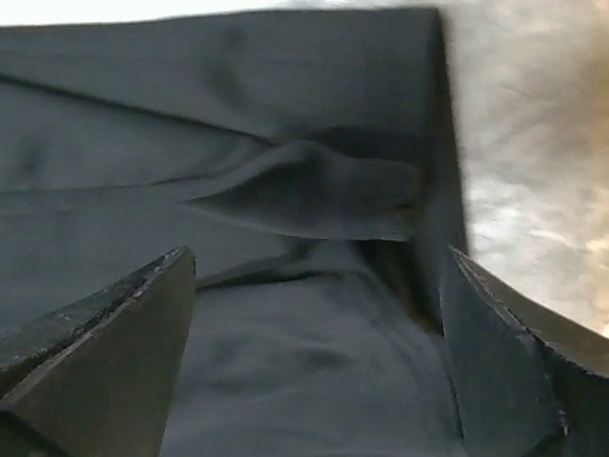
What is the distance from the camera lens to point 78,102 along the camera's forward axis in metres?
0.208

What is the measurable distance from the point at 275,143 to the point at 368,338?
3.56 inches

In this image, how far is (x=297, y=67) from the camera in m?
0.185

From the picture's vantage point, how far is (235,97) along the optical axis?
0.194 m

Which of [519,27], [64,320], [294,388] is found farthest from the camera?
[294,388]

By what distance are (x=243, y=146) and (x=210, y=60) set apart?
3.3 cm

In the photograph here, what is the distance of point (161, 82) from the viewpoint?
19.7 centimetres

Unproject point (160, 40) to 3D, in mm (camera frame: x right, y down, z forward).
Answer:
(-51, -66, 190)

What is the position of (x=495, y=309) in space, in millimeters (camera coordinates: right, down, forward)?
(35, 15, 98)

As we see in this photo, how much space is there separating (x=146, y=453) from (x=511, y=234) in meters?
0.141

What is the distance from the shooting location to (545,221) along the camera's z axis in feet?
0.628

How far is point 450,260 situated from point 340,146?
7.3cm

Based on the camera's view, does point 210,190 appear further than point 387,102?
Yes

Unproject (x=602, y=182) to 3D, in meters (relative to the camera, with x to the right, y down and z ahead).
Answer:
(0.103, -0.016, 0.181)

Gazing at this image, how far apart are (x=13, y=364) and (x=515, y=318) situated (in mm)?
77

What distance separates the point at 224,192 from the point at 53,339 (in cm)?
12.9

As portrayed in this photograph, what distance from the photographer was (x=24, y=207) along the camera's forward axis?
9.26 inches

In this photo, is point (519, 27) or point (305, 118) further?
point (305, 118)

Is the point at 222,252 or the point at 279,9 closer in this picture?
the point at 279,9

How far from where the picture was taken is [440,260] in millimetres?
206

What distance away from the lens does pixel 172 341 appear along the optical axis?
0.134 metres

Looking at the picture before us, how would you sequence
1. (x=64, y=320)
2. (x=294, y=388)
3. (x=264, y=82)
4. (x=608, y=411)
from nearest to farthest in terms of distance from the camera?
(x=608, y=411) < (x=64, y=320) < (x=264, y=82) < (x=294, y=388)

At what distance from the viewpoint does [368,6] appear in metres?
0.171
